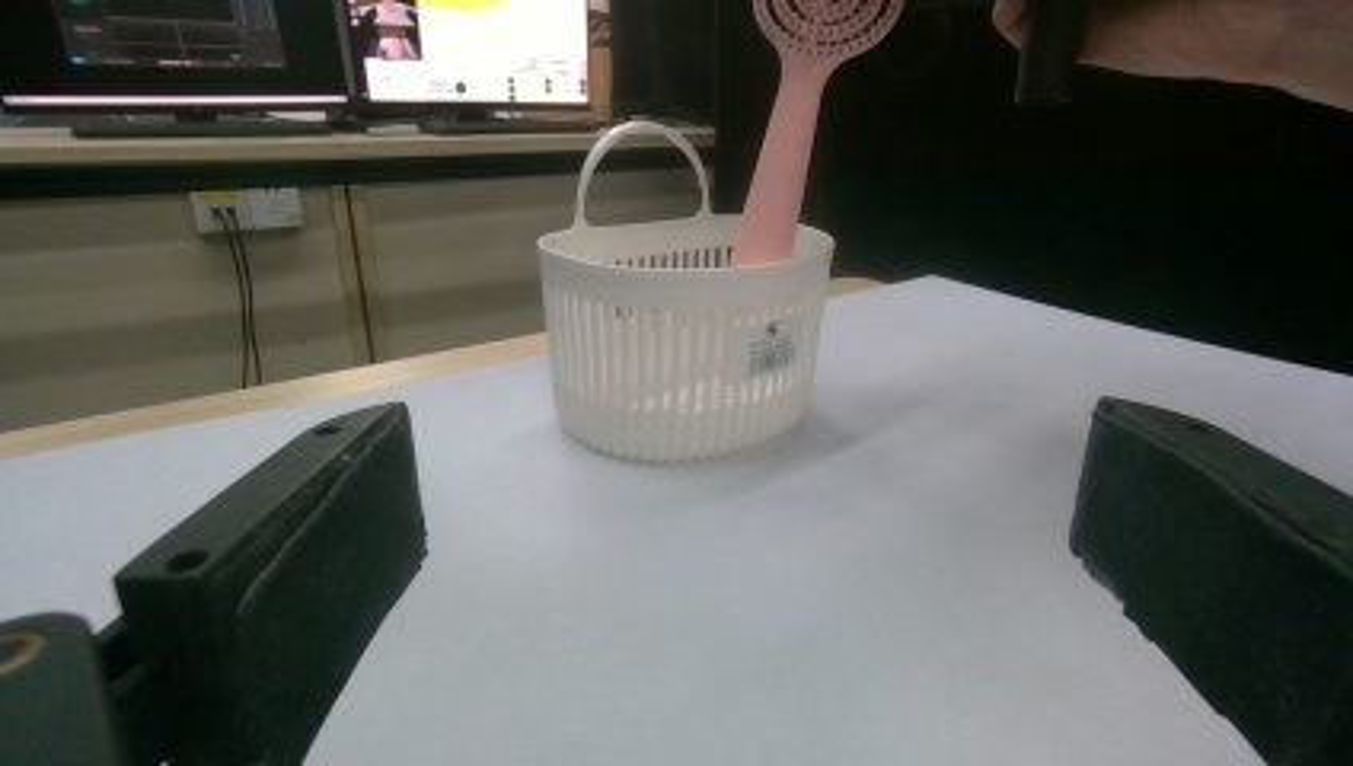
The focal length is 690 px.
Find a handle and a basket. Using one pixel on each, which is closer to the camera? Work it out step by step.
Handle: pixel (633, 129), depth ≈ 36.8 cm
Basket: pixel (684, 333), depth ≈ 31.4 cm
Depths: 31.4 < 36.8
Answer: basket
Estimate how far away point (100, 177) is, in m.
0.967
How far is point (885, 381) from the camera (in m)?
0.451
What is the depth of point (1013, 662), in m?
0.230
